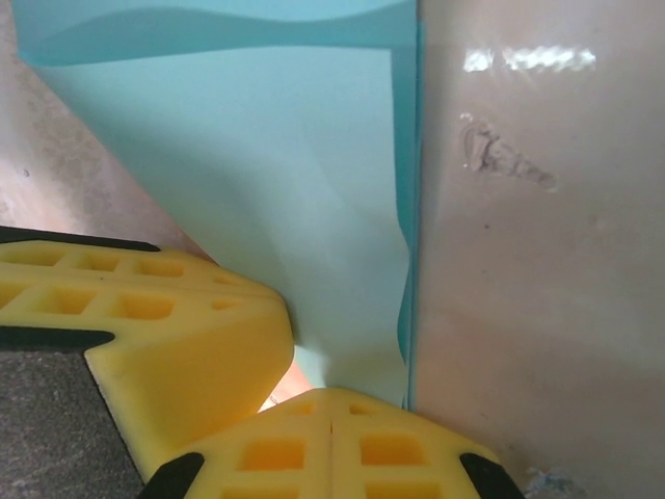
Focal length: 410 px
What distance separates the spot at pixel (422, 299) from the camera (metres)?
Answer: about 0.068 m
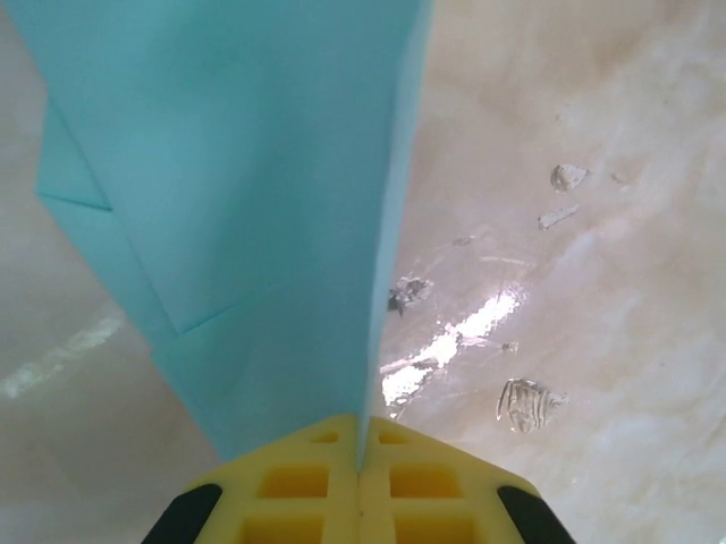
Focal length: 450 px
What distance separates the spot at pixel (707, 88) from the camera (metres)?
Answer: about 0.113 m
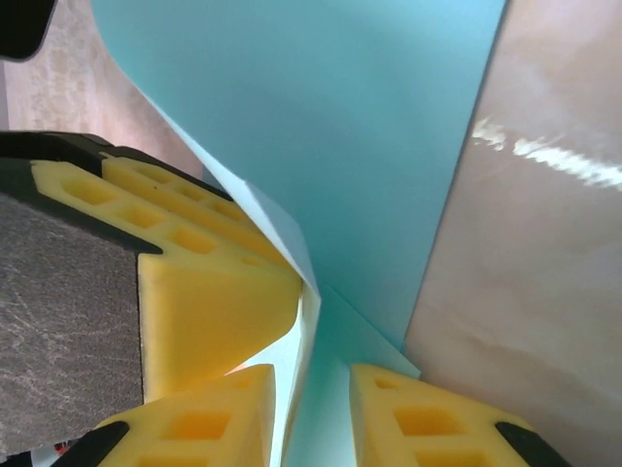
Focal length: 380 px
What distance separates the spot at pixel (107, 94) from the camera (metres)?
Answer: about 0.212 m
